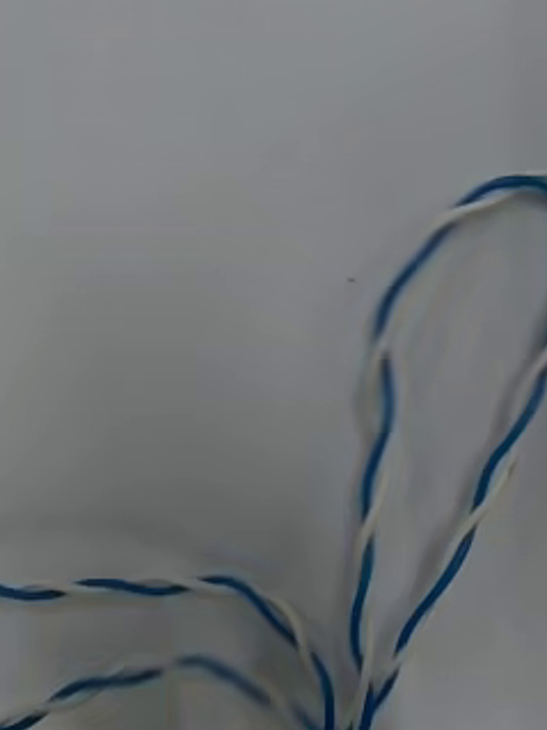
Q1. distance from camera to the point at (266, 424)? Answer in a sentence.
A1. The photo places the point at (266, 424) at a depth of 4.1 in.

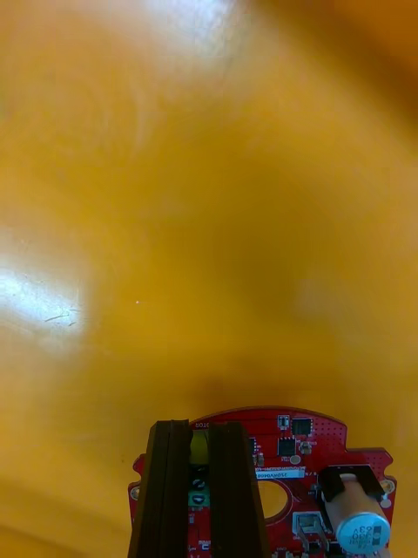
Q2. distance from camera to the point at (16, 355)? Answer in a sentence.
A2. The photo places the point at (16, 355) at a depth of 5.2 in.

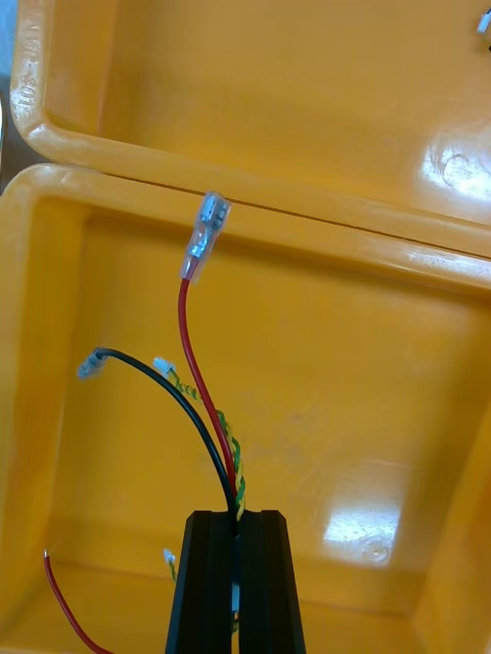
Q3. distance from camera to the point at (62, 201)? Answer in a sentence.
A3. The photo places the point at (62, 201) at a depth of 7.7 in.

